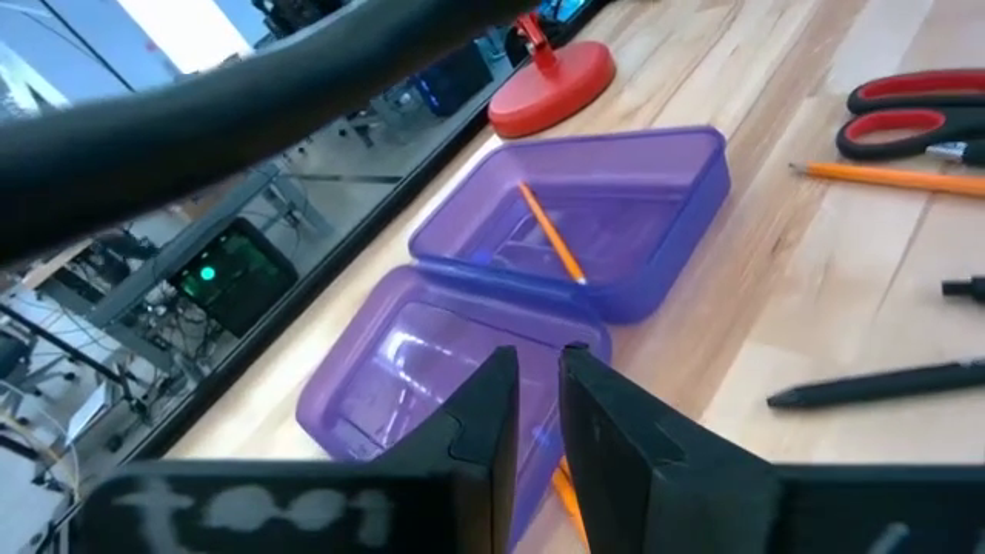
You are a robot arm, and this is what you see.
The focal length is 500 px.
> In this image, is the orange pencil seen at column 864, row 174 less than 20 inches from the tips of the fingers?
Yes.
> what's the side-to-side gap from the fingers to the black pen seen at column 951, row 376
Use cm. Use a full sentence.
The side-to-side move that centers the gripper on the black pen seen at column 951, row 376 is 15 centimetres right.
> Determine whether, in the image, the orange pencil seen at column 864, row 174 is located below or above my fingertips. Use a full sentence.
In the image, the orange pencil seen at column 864, row 174 is above the fingertips.
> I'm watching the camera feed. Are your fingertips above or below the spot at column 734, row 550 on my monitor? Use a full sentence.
The fingertips appear above the spot at column 734, row 550 in the image.
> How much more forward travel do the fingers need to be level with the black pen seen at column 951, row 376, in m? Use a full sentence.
Along the gripper's pointing direction, the black pen seen at column 951, row 376 lies ahead of the fingertips by 0.06 metres.
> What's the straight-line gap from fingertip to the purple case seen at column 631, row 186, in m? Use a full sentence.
The separation between the fingertips and the purple case seen at column 631, row 186 measures 0.28 metres.
